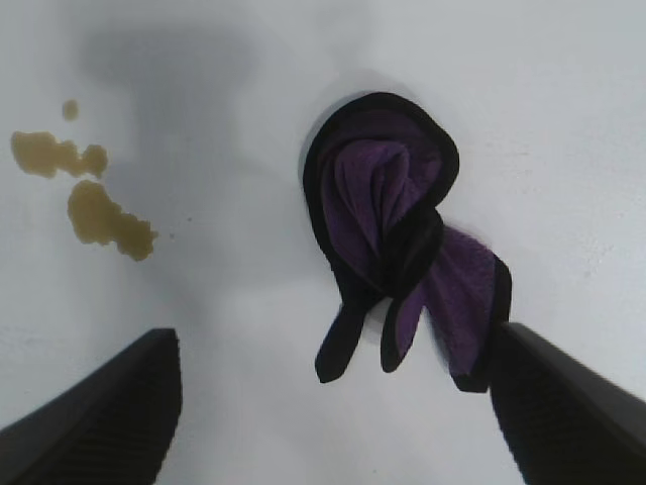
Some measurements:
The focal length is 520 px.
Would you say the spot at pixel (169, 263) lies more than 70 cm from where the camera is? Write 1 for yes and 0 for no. 0
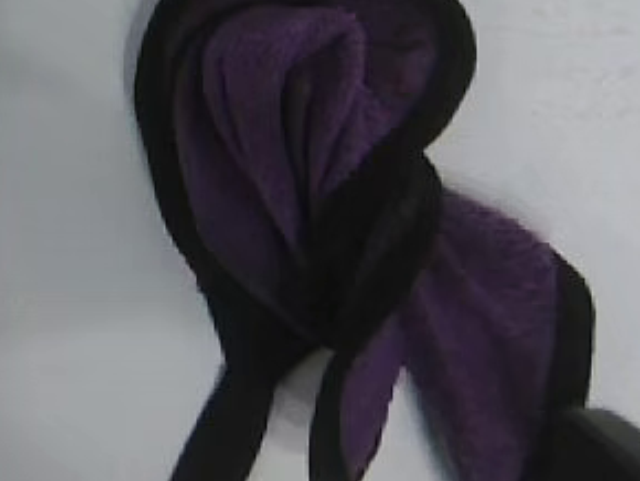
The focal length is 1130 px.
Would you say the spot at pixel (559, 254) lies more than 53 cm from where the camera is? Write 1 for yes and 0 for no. 0
